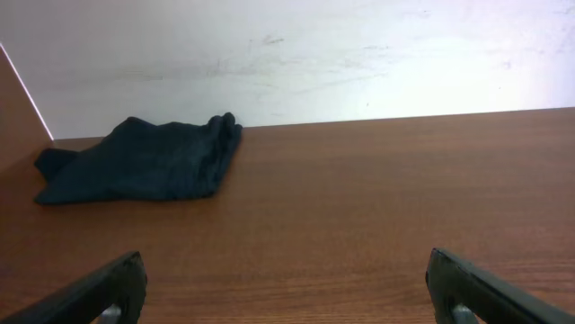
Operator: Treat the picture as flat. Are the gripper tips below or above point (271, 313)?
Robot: Above.
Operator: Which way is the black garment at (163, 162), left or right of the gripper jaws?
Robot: Left.
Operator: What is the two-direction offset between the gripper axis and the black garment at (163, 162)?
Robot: Left by 20.6 cm, down by 13.7 cm.
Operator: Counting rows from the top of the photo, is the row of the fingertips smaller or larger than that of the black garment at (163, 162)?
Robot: Larger.
